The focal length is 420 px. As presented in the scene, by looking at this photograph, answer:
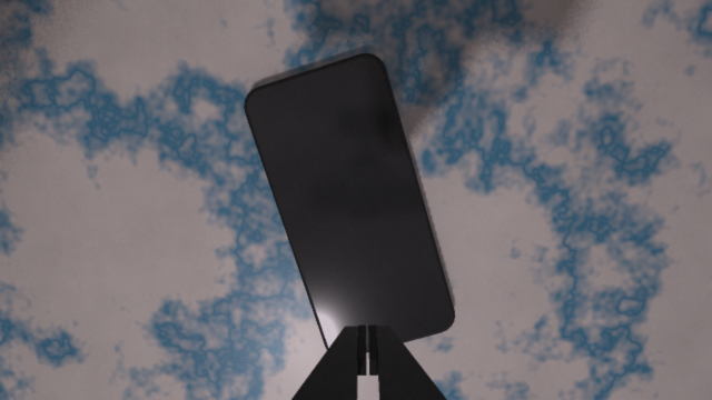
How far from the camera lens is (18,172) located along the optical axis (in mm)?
211

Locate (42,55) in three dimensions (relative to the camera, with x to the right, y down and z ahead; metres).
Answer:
(-0.148, -0.069, 0.200)

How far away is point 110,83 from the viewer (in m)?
0.20

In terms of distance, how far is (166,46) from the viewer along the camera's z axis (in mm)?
198

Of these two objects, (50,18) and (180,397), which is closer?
(50,18)

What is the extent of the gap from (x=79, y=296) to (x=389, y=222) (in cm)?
16.7

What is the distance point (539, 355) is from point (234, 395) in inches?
6.45

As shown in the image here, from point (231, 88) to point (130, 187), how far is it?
0.07m

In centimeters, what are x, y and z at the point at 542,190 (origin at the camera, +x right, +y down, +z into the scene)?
(9.1, -0.5, 20.6)

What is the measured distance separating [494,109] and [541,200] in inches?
1.98

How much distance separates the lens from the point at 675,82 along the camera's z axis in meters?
0.20

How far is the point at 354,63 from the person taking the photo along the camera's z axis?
7.48 inches

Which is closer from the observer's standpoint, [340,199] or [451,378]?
[340,199]

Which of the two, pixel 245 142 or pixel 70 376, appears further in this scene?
pixel 70 376

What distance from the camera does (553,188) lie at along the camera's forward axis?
0.21m

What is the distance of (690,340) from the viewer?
0.22 metres

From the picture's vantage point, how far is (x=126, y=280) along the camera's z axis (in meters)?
0.22

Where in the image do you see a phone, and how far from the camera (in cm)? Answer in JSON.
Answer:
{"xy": [350, 199], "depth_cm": 20.1}
